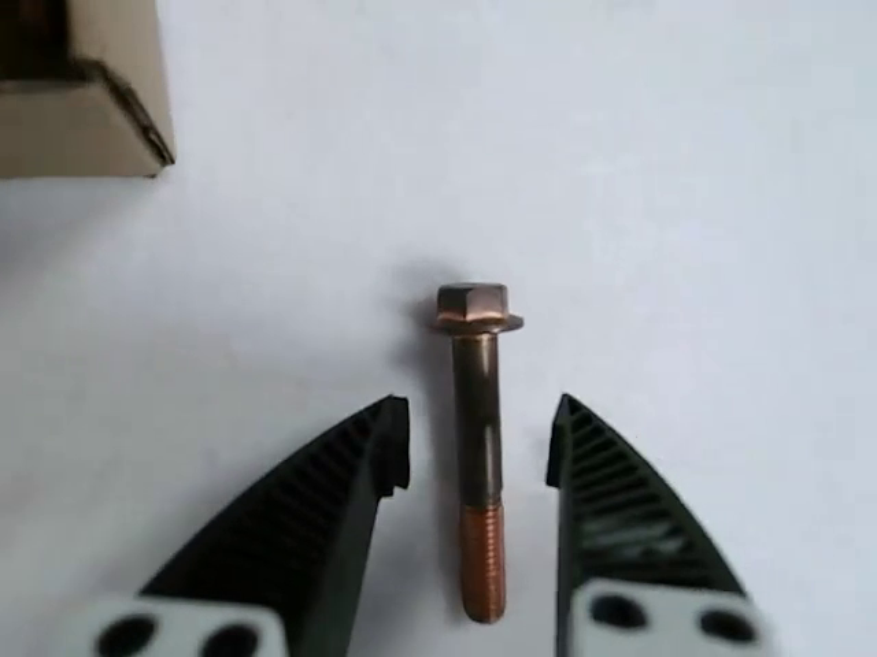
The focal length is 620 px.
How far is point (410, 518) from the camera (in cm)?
11.8
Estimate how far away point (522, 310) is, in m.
0.12
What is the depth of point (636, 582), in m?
0.08
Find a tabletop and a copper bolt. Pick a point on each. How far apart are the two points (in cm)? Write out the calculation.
Tabletop: at (685, 164), depth ≈ 12.9 cm
Copper bolt: at (476, 452), depth ≈ 11.5 cm
Offset across the image ≈ 7.2 cm
Depth offset = 12.9 − 11.5 = 1.4 cm
Straight-line distance = √(offset across the image² + depth offset²) = √(7.2² + 1.4²) = 7.3 cm
